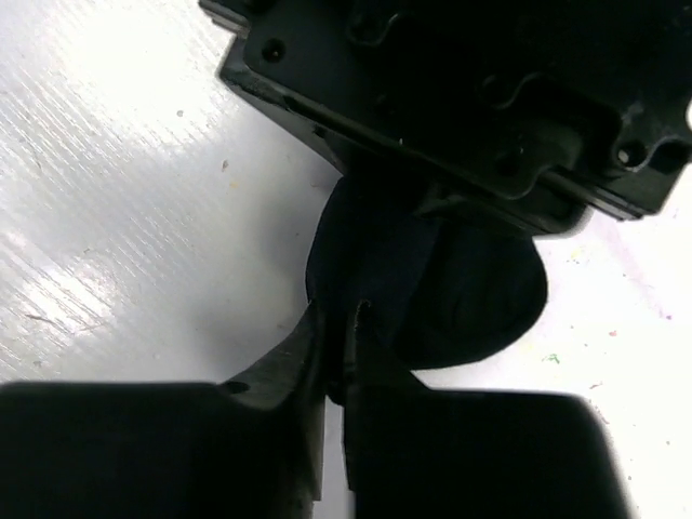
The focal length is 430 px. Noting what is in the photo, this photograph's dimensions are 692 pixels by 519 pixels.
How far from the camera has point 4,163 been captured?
0.129 meters

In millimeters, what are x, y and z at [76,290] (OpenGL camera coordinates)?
(-90, -11, -136)

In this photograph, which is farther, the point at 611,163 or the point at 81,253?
the point at 81,253

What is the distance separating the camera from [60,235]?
0.134 meters

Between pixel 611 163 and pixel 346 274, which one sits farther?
pixel 346 274

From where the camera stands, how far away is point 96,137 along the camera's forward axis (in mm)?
138

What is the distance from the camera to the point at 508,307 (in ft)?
0.561

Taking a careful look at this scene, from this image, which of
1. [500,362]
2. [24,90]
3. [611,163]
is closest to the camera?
[611,163]

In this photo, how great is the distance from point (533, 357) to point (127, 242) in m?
0.176

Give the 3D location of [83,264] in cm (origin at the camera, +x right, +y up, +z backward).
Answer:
(-8.8, -0.2, -13.6)

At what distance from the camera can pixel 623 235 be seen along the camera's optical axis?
21.5cm

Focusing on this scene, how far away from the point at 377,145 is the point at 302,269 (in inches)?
3.68

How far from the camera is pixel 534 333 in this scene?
196mm

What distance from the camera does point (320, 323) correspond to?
0.381 feet

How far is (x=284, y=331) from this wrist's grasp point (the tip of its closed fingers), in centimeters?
2.4

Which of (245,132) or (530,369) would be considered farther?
(530,369)

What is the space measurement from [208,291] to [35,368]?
5.7cm

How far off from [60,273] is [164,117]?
0.201ft

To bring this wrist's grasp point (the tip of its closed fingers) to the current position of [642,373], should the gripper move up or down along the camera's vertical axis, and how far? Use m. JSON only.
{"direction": "down", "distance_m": 0.042}

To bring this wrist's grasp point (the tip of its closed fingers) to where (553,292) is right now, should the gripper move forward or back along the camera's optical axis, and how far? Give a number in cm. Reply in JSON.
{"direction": "forward", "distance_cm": 5.1}

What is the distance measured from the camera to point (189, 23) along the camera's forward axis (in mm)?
147

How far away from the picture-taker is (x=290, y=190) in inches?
6.25

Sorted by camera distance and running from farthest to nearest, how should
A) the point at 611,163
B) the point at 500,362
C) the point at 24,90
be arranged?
1. the point at 500,362
2. the point at 24,90
3. the point at 611,163

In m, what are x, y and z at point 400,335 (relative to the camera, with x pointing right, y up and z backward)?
(0.017, -0.030, -0.162)

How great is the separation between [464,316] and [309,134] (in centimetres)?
10.1

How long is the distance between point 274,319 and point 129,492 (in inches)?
5.07

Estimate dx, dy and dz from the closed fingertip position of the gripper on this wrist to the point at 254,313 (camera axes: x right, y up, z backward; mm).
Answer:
(-31, -2, -5)
